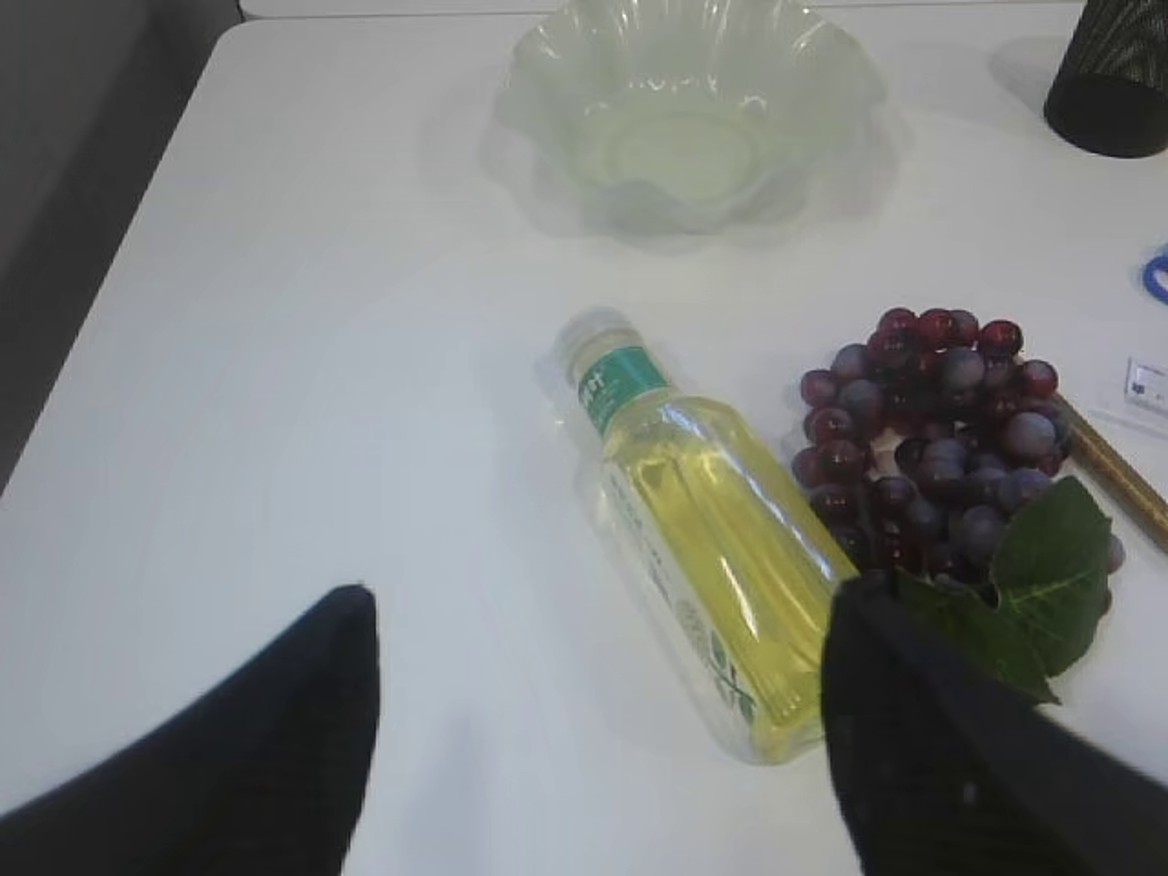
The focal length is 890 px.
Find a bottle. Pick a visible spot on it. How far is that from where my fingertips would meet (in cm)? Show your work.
Where the fingertips would meet: pixel (601, 645), depth ~ 12.0 cm
Bottle: pixel (743, 564), depth ~ 32.1 cm
Ahead = object depth - fingertip depth = 32.1 - 12.0 = 20.1 cm
Right of the fingertips ~ 5.5 cm
Down from the fingertips ~ 2.4 cm
Total distance = sqrt(ahead**2 + right**2 + down**2) = sqrt(20.1**2 + 5.5**2 + 2.4**2) = 21.0 cm
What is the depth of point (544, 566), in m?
0.391
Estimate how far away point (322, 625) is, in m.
0.104
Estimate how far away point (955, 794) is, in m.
0.083
